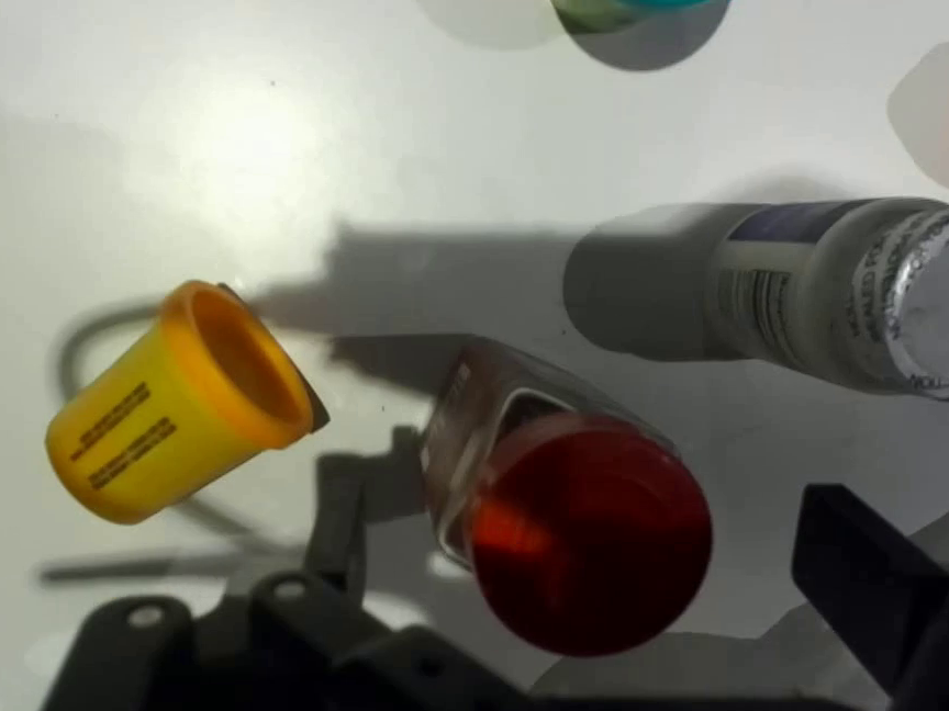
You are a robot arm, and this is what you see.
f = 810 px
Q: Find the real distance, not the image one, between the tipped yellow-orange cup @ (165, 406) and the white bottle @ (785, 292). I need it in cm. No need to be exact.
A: About 15cm, straight-line.
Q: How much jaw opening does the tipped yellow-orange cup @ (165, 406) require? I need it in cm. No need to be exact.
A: My estimate is 4cm.
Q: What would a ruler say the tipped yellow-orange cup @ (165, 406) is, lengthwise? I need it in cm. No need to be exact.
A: around 7cm
